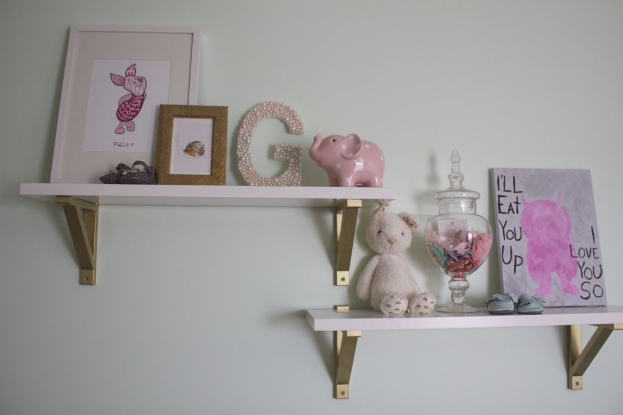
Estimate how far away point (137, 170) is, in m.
0.91
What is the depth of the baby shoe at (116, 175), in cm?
91.1
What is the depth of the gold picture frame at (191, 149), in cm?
98.0
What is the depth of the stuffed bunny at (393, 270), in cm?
101.1
